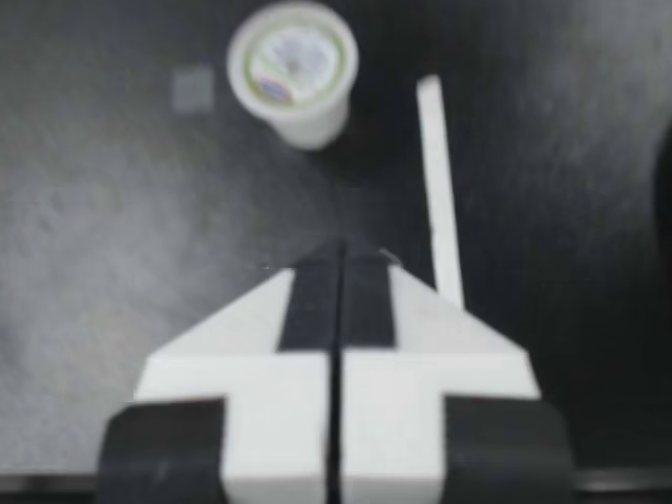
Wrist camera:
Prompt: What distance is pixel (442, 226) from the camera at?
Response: 27.8cm

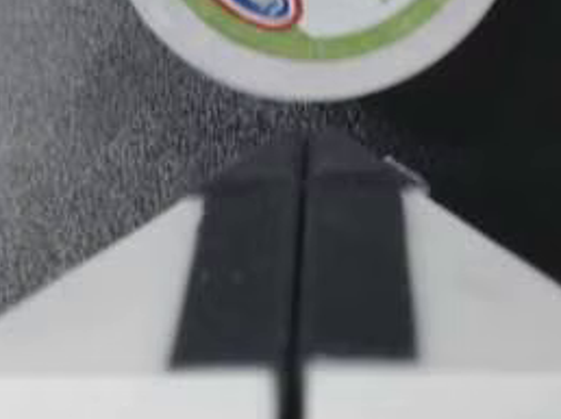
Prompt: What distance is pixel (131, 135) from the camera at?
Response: 20.7cm

